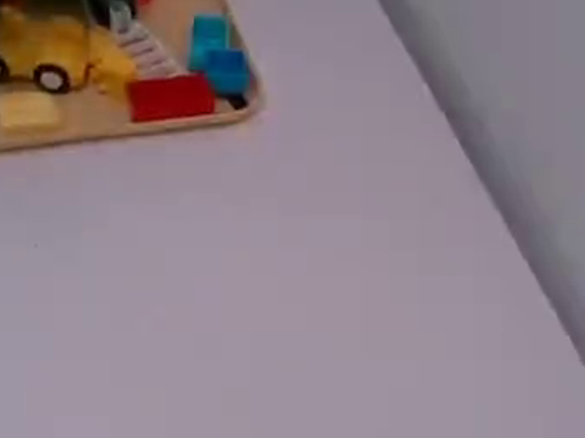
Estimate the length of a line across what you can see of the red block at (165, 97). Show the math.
True span ≈ 6.6 cm
Opposite edges: (129, 102), (212, 92)
Span in pixels = √((212 - 129)² + (102 - 92)²) = 84 px
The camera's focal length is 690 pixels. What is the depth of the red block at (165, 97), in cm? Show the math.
Depth = focal length · true span / span in pixels = 690 · 6.6 / 84 = 54.2 cm
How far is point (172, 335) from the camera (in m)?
0.444
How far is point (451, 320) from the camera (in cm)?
47.1
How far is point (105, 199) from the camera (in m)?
0.501
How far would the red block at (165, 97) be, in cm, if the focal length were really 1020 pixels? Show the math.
Depth = focal length · true span / span in pixels = 1020 · 6.6 / 84 = 80.1 cm
